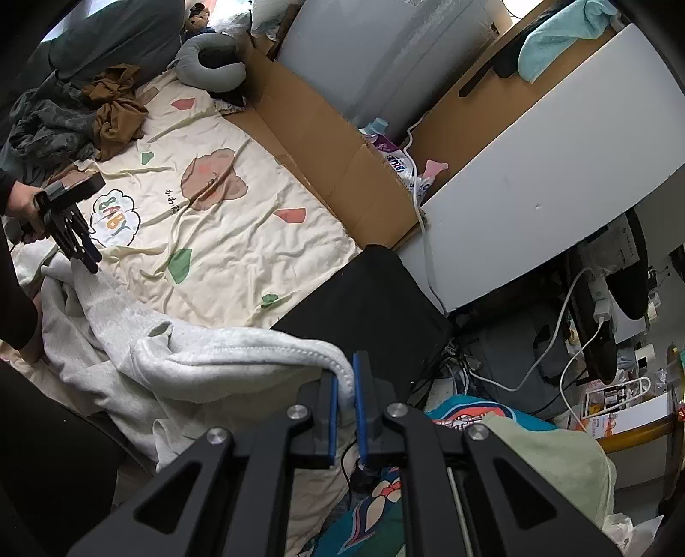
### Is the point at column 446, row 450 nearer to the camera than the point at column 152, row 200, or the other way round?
the point at column 446, row 450

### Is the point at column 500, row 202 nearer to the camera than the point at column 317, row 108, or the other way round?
the point at column 500, row 202

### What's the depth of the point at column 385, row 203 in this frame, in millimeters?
575 mm

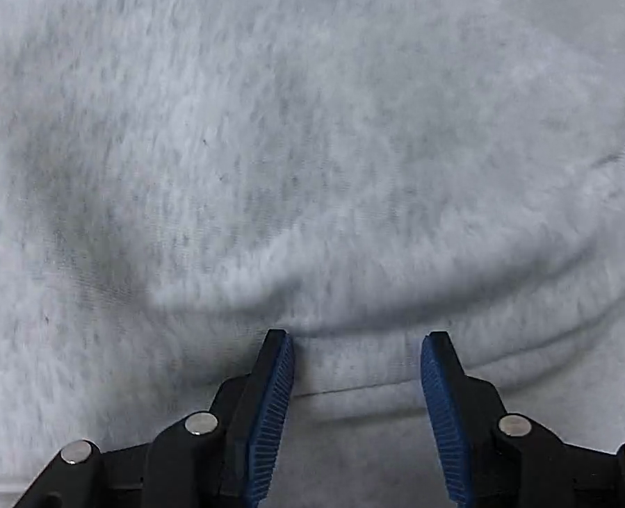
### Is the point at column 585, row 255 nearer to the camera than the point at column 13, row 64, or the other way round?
the point at column 13, row 64

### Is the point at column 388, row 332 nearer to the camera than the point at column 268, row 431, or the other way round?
the point at column 268, row 431

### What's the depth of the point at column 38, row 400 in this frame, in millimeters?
92 mm

